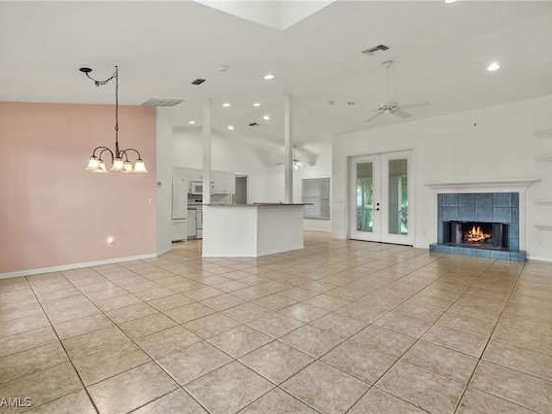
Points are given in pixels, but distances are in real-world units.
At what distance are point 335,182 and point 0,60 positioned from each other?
7249mm

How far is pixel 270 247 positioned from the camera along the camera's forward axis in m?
6.17

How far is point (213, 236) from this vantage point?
19.3 ft

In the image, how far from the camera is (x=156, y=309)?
3112 millimetres

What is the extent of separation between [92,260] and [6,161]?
2008 mm

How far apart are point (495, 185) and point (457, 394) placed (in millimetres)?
5421

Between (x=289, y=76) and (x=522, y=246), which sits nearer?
(x=289, y=76)

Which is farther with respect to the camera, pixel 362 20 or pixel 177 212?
pixel 177 212

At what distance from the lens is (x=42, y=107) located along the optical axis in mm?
4817

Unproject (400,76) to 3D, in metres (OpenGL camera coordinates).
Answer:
(2.08, 2.17, -4.91)

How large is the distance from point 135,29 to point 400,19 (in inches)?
111

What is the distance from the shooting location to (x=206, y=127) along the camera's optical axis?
5938 mm

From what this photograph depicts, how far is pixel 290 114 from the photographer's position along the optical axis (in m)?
6.23

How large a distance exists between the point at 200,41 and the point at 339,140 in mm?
5751

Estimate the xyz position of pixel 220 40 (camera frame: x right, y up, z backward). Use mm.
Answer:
(-654, 1954, -3463)

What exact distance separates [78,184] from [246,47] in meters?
3.71

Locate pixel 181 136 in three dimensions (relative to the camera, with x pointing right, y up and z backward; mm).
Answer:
(-2798, 2085, -8735)

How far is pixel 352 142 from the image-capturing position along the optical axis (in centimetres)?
822

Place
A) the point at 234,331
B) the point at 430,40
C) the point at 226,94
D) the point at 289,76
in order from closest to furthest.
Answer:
the point at 234,331 → the point at 430,40 → the point at 289,76 → the point at 226,94

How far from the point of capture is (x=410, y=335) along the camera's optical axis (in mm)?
2473

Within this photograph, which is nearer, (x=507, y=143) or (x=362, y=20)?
(x=362, y=20)

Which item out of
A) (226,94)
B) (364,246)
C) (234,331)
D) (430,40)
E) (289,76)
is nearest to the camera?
(234,331)

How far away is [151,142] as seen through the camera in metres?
5.87
